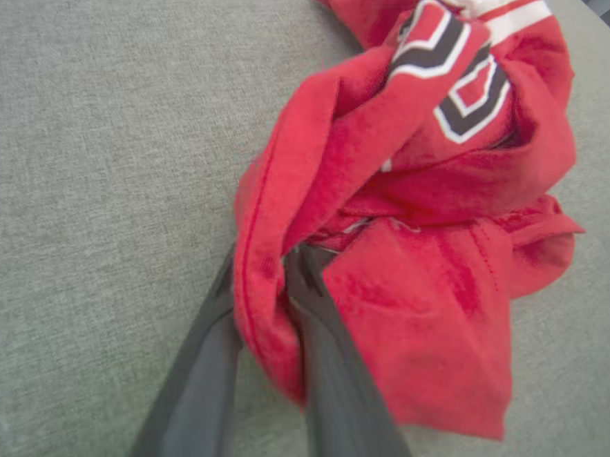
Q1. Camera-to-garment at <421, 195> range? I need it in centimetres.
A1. 12 cm

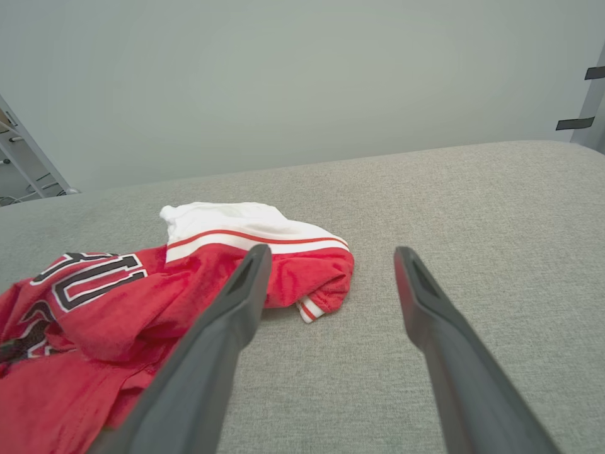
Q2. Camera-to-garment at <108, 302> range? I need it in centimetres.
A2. 21 cm

